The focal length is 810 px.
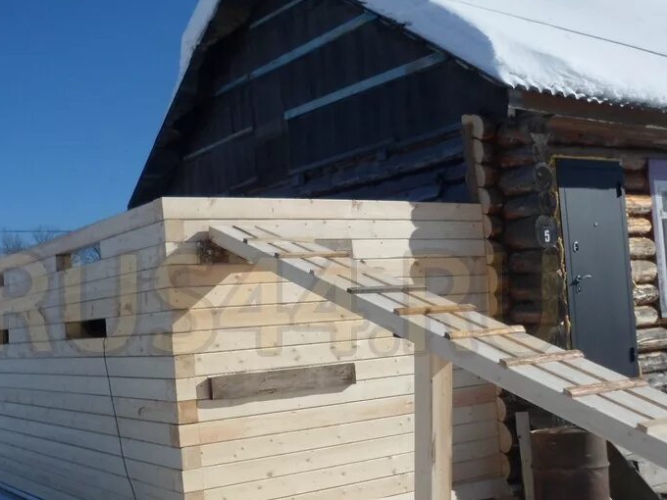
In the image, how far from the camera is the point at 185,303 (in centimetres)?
565

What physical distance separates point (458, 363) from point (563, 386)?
0.60 meters

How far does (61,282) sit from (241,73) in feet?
15.7

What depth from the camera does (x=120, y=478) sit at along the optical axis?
6.33 m

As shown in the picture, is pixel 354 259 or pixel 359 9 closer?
pixel 354 259

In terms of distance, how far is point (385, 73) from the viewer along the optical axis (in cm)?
877

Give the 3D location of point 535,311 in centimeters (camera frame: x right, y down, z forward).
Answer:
(178, 56, 748)

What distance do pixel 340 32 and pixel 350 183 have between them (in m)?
1.69

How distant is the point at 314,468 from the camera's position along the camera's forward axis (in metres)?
6.11

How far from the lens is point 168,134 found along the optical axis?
38.8 ft

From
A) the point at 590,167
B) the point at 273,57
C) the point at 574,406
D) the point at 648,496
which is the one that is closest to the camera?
the point at 574,406

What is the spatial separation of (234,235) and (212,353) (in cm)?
88

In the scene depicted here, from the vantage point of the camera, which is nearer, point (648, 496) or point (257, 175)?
point (648, 496)

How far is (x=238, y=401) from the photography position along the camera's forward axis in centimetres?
578

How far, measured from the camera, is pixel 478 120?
754 centimetres

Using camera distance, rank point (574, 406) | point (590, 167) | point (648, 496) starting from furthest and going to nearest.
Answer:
1. point (590, 167)
2. point (648, 496)
3. point (574, 406)

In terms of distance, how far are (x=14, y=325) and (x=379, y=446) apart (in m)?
4.13

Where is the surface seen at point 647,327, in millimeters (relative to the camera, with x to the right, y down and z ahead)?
(3162, 806, 8614)

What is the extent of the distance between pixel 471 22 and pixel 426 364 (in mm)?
4280

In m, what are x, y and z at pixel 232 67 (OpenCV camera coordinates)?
(-1.38, -2.49, 11.10)

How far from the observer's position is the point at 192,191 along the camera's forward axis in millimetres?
12042

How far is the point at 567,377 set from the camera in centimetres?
398

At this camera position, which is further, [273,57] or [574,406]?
[273,57]
